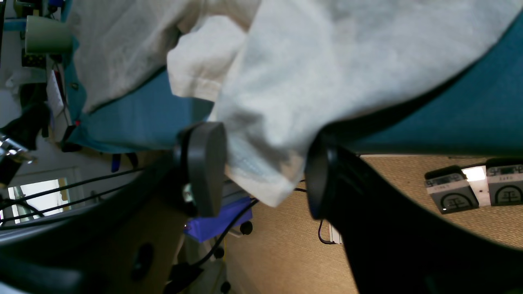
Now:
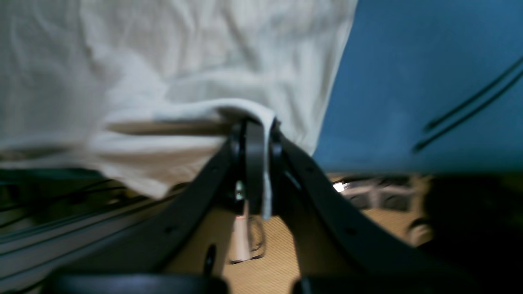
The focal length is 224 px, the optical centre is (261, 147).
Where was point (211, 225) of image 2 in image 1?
on the gripper
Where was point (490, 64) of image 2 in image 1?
out of view
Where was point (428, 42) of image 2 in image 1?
out of view
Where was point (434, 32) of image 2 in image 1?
out of view
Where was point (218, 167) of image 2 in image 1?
on the gripper
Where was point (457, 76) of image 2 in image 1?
out of view
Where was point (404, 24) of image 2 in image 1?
out of view
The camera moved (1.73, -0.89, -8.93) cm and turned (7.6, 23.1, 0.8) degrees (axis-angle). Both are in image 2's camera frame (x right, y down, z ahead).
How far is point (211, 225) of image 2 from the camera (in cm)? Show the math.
In image 1: it moves with the camera, so can't triangulate
Depth by eye ≈ 6.9 cm
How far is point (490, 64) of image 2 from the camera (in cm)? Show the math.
In image 1: out of view, so can't triangulate
Depth by eye ≈ 14.9 cm
